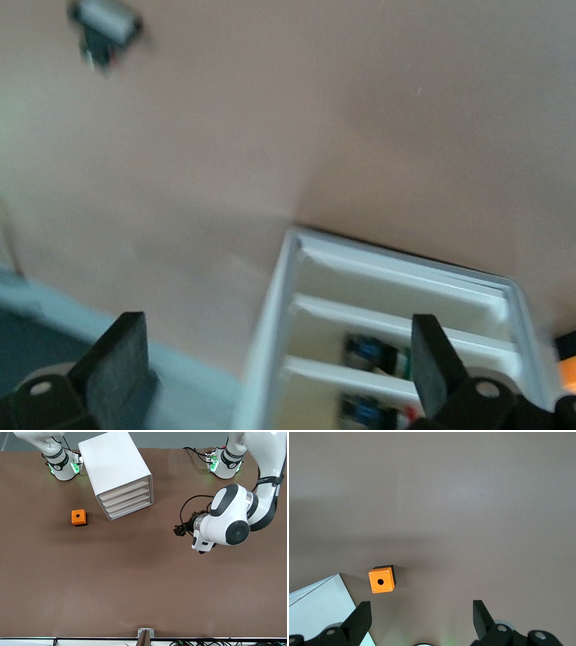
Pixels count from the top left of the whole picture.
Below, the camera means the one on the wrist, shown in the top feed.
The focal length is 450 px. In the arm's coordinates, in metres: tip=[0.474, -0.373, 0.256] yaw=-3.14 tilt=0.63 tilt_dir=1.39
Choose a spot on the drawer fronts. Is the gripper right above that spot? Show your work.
Drawer fronts: at (396, 318)
Going straight down, the gripper lands at: (334, 36)
Gap right in the image: about 0.079 m
Gap up in the image: about -0.277 m
Image right, in the arm's axes = (cos(yaw), sin(yaw)) = (cos(-3.14), sin(-3.14)) = (-1.000, -0.002)
Image up, in the arm's axes = (-sin(yaw), cos(yaw)) = (0.002, -1.000)
Move = gap right * image right + gap up * image up = 0.079 * (-1.000, -0.002) + (-0.277) * (0.002, -1.000) = (-0.080, 0.277) m
Goal = tip + move = (0.474, -0.373) + (-0.080, 0.277) = (0.394, -0.096) m
Distance to move = sqrt((-0.080)^2 + 0.277^2) = 0.288 m
Lined up (within 0.02 m)? 0.288 >= 0.02, so no
